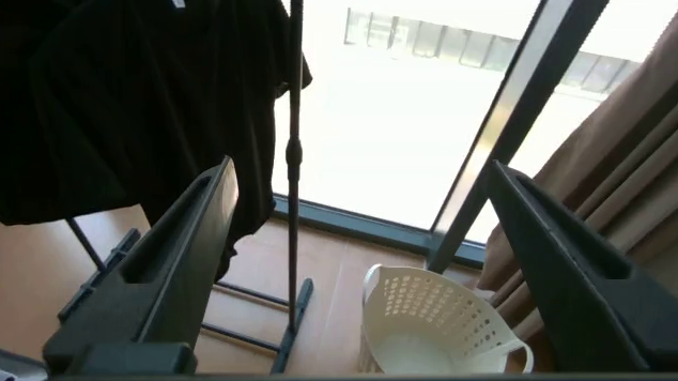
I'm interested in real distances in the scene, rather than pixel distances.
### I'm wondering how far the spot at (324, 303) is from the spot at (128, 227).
Around 89.3 cm, point to point.

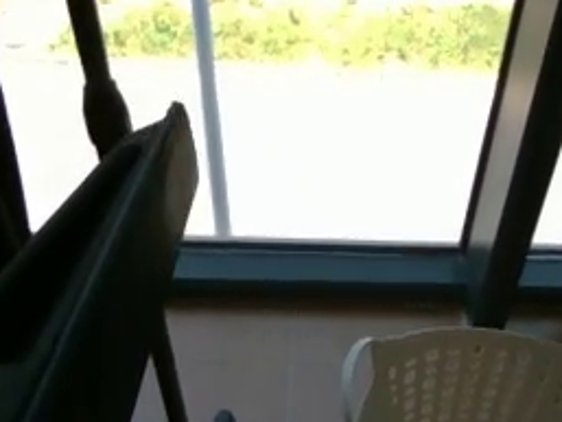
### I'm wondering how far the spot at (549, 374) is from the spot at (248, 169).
Around 79.5 cm, point to point.

